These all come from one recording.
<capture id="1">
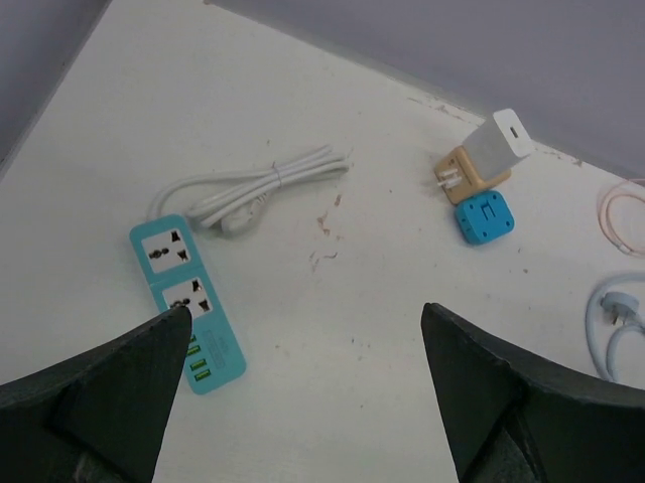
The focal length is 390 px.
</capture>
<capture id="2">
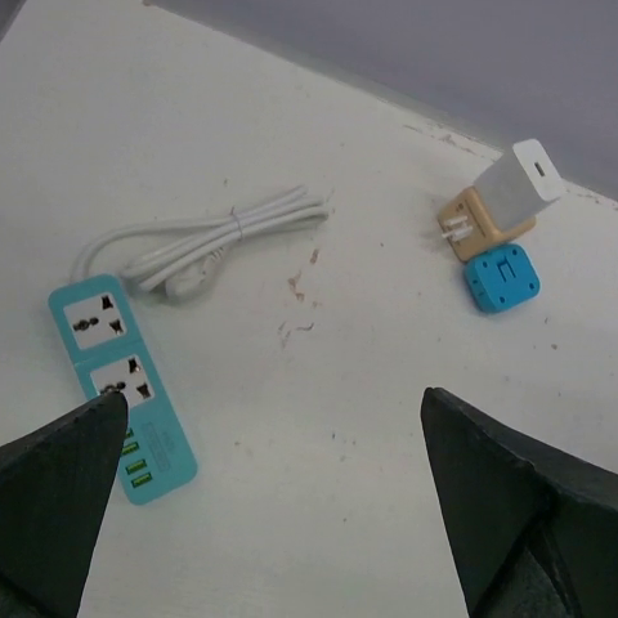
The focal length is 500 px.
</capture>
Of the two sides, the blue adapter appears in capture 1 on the right.
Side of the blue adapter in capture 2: right.
